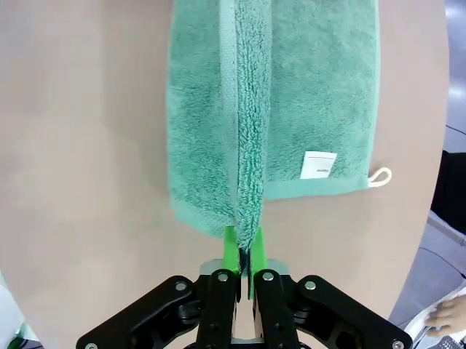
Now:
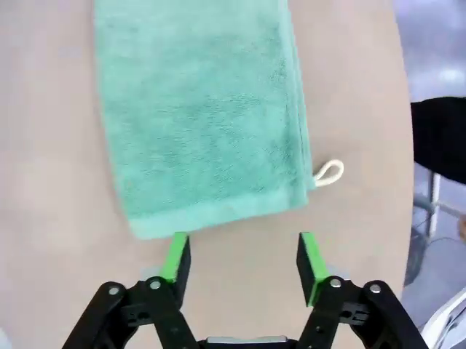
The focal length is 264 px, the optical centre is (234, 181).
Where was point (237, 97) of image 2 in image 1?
[330, 97]
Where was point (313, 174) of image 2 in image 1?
[368, 176]
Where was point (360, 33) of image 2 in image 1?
[426, 65]
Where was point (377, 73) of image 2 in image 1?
[430, 102]
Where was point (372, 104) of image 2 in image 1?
[421, 127]
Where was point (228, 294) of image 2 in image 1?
hidden
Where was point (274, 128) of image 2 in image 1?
[352, 131]
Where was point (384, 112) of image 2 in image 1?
[427, 136]
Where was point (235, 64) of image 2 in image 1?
[335, 67]
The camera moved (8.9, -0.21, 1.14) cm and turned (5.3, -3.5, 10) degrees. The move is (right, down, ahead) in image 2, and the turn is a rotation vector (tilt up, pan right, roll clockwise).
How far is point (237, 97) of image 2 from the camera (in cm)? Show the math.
Match in image 1: (330, 97)
Lens distortion: too large to triangulate
Depth ≈ 21.8 cm
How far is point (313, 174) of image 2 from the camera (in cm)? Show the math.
Match in image 1: (368, 176)
Lens distortion: too large to triangulate
Depth ≈ 24.7 cm
